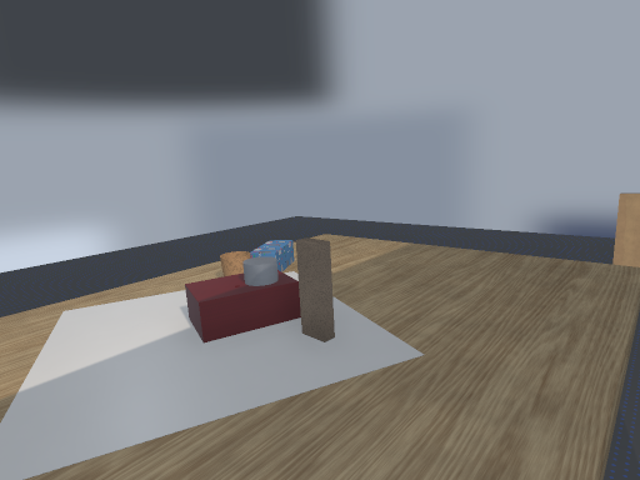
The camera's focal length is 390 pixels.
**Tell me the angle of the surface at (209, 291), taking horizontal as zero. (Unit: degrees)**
About 0 degrees.

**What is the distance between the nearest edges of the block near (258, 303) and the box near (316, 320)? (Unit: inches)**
About 1.6 in.

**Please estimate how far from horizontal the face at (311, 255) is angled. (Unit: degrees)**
About 90 degrees.

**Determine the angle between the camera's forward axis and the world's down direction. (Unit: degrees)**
About 79 degrees.

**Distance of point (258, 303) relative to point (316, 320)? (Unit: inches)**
About 3.3 in.

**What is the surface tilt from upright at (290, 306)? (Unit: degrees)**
About 0 degrees.

